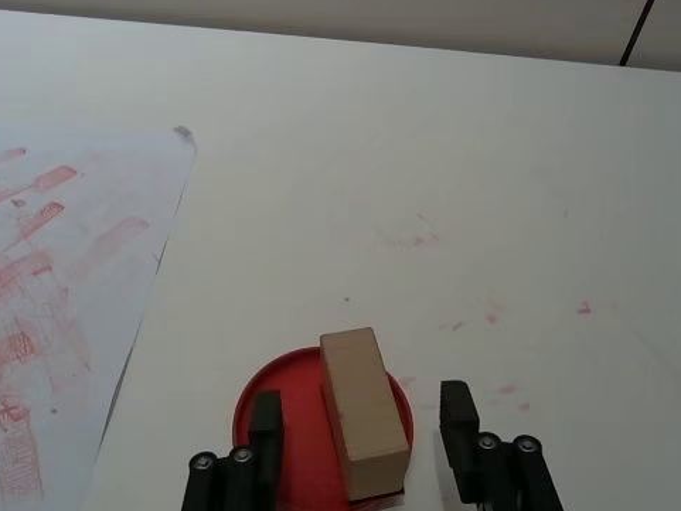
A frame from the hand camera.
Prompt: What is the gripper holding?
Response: Nothing; its fingers are apart

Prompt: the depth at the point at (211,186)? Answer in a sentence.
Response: It's 28.9 centimeters away.

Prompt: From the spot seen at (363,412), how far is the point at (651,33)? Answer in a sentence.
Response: The distance is about 33.0 centimeters.

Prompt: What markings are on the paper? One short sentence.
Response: The paper has red smudges and streaks on it.

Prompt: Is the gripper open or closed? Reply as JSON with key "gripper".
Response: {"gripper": "open"}

